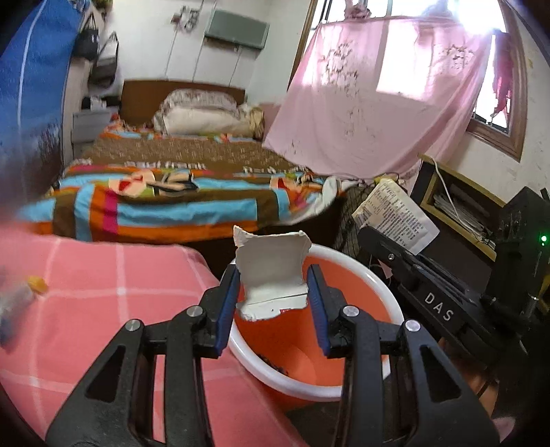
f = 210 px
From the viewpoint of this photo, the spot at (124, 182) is 49.8 centimeters away.
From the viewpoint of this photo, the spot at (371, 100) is 96.6 centimeters away.
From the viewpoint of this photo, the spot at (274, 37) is 170.9 centimeters away.
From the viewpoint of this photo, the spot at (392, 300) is 28.7 centimeters away.
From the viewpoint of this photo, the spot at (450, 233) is 45.7 centimeters away.
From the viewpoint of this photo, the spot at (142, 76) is 158.1 centimeters away.
